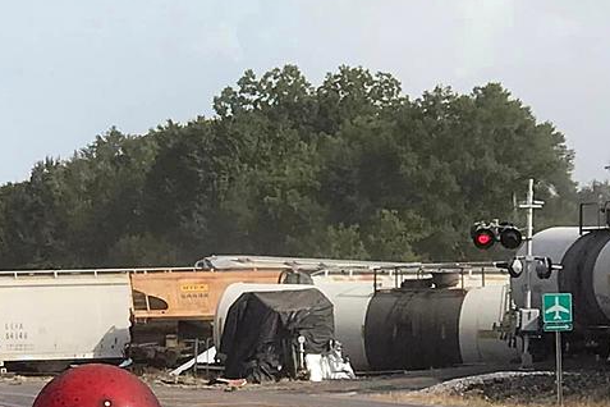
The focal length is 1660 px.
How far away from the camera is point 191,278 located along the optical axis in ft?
201

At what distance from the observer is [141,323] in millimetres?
60486

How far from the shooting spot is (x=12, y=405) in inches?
1572

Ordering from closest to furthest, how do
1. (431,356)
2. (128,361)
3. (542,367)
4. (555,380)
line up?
(555,380)
(542,367)
(431,356)
(128,361)

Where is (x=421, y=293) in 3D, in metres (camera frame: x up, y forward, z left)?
(-2.83, 52.21, -3.64)

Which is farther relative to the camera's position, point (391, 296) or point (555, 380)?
point (391, 296)

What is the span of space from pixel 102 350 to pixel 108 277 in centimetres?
287

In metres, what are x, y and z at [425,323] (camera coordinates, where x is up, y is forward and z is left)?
(-3.67, 51.10, -3.68)

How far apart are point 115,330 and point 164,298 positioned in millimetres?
4388

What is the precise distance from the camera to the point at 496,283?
183 ft

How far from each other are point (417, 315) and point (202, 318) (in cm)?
1158

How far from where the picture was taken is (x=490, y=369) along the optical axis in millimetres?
47319

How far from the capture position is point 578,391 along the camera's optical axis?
34.2 meters

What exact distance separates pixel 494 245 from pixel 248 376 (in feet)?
55.7

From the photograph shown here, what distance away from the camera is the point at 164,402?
3866cm

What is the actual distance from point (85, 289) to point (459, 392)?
2912 centimetres

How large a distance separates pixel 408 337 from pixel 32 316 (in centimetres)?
1825

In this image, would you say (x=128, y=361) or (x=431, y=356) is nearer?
(x=431, y=356)

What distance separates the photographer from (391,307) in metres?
52.5

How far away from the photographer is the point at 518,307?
44159 millimetres

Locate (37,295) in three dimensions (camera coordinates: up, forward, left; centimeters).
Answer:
(-352, 6339, 1029)

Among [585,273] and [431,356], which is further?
[431,356]

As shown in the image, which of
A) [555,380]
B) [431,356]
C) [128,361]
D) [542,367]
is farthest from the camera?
[128,361]
